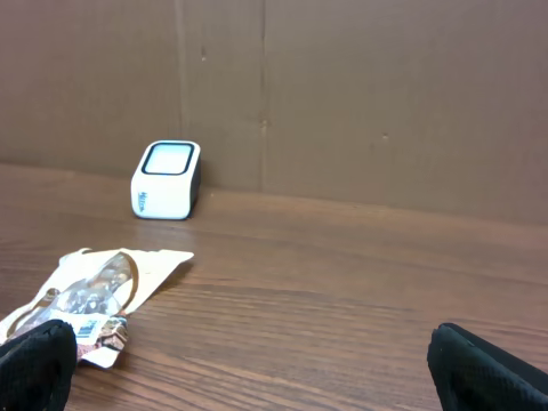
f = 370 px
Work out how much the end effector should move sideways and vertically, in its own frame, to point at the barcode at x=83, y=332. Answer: Left: 5.5 in and down: 5.9 in.
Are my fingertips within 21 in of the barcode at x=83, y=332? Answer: Yep.
